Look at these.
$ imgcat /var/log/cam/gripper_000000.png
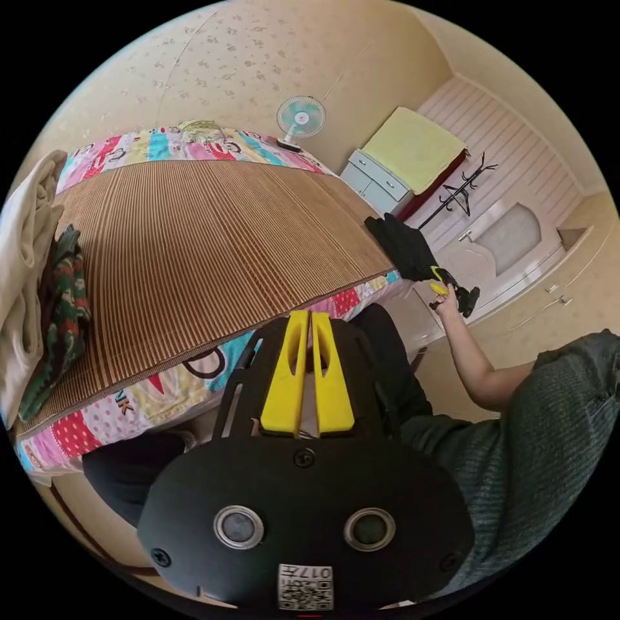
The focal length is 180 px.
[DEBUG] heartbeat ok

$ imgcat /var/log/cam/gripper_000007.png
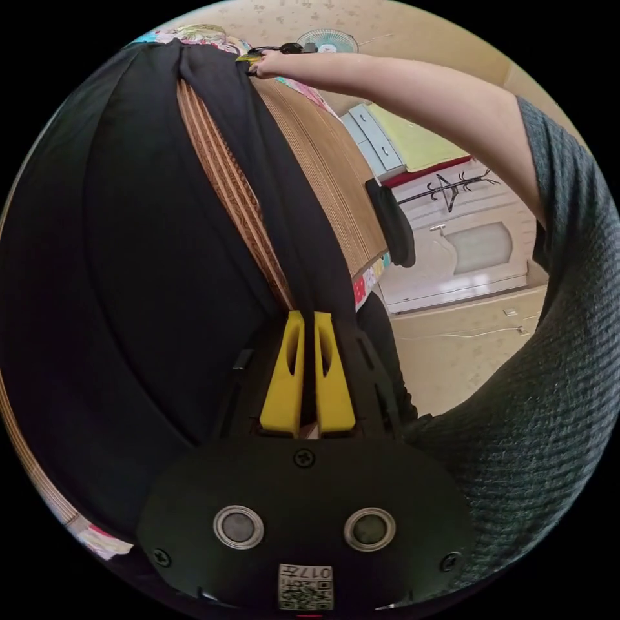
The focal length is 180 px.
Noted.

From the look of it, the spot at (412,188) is 174.5 centimetres from the camera.
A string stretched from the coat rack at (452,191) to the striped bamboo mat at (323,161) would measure 223.5 centimetres.
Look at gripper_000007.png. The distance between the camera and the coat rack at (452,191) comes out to 147.9 centimetres.
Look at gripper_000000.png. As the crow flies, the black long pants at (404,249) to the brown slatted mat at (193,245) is 87.1 centimetres.
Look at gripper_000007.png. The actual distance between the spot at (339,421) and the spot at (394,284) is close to 288.1 centimetres.
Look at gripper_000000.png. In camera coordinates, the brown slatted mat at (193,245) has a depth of 36.6 centimetres.
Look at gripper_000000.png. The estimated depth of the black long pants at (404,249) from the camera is 80.0 centimetres.
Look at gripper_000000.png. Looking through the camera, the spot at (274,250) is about 48.5 centimetres away.
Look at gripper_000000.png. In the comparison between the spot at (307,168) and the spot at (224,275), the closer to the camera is the spot at (224,275).
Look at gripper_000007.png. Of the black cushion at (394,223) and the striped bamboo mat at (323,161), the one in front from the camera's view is the striped bamboo mat.
